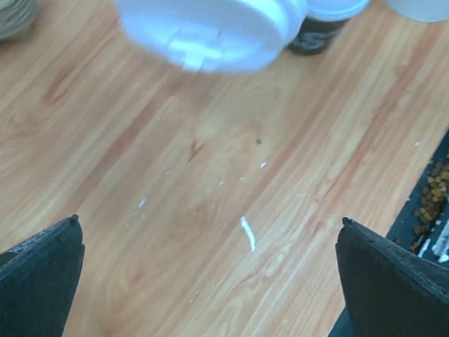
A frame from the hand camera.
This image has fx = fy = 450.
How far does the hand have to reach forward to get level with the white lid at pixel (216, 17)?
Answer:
87mm
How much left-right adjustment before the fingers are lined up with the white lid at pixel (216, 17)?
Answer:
right: 2mm
